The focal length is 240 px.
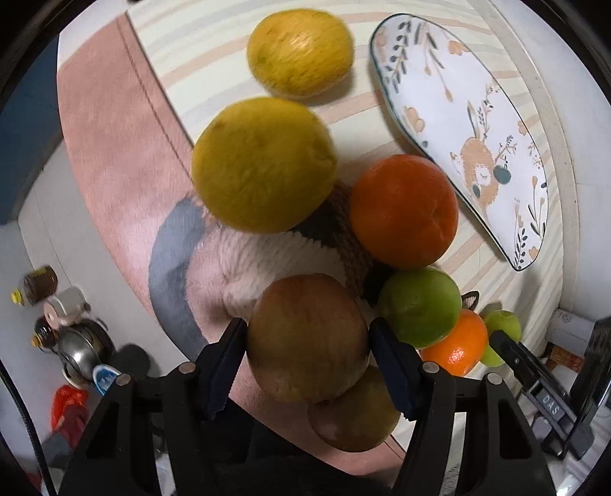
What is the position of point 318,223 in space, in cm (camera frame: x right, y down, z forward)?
(0.6, -2.0, 12.9)

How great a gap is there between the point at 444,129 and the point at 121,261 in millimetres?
231

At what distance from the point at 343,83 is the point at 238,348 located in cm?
16.3

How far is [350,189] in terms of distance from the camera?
0.425 feet

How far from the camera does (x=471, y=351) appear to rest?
135 mm

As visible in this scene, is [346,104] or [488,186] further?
[488,186]

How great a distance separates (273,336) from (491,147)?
233 millimetres

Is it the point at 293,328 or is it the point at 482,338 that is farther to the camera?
the point at 482,338

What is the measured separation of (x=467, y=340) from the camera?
13.6cm

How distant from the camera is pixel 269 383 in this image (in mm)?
95

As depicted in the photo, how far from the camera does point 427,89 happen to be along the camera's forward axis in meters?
0.121

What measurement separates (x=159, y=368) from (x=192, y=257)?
44.78 inches

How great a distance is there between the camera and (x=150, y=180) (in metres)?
0.103

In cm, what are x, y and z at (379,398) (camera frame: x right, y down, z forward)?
(3.9, 7.6, 10.6)

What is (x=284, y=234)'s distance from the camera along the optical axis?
12.5 cm

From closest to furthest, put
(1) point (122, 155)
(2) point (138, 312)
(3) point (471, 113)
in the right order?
1. (1) point (122, 155)
2. (3) point (471, 113)
3. (2) point (138, 312)

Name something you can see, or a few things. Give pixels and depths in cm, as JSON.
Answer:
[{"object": "brown pear", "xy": [307, 337], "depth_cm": 9.4}, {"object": "green apple", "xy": [420, 305], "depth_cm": 11.6}, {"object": "knitted mat", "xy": [267, 255], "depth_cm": 12.5}]

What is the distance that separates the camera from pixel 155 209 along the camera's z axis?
10.6cm
